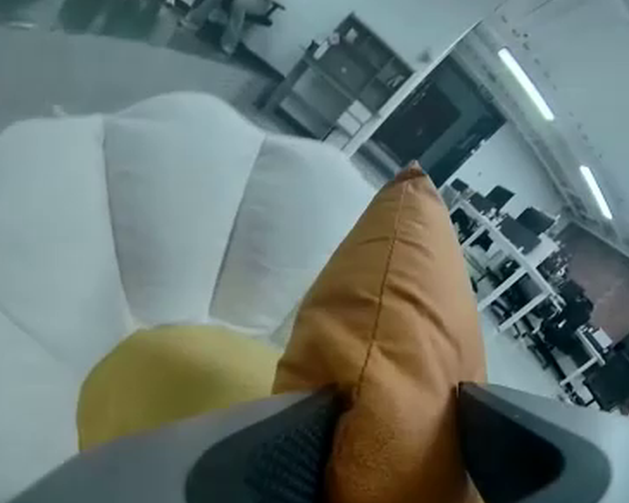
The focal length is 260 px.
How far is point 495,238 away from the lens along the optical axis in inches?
101.21

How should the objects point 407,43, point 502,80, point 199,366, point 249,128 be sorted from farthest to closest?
point 502,80
point 407,43
point 249,128
point 199,366

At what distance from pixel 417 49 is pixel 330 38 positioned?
871 millimetres

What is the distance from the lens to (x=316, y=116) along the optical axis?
2.608 meters

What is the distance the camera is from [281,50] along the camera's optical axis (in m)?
2.407

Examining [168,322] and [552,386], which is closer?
[168,322]

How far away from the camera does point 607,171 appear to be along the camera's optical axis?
2.261m

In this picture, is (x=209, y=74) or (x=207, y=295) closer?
(x=207, y=295)

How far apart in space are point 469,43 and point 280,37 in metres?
3.071

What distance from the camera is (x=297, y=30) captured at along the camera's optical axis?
227.7 centimetres

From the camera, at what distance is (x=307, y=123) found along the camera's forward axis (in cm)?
267.9

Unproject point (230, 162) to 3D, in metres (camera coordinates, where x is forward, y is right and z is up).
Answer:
(0.414, -0.136, 0.138)

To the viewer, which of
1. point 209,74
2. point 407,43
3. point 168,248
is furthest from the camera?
point 407,43

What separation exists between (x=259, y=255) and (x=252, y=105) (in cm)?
246.6

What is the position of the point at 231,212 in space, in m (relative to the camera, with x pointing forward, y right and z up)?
(0.429, -0.133, 0.061)

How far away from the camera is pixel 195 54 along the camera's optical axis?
1.379m

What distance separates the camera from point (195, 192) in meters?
0.385

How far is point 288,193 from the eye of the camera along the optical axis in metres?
0.458

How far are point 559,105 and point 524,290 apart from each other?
2820mm

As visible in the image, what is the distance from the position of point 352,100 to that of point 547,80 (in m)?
2.885

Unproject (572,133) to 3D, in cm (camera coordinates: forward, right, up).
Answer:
(241.3, 365.7, 189.7)

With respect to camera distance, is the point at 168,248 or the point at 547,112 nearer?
the point at 168,248

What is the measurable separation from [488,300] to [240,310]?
8.339ft
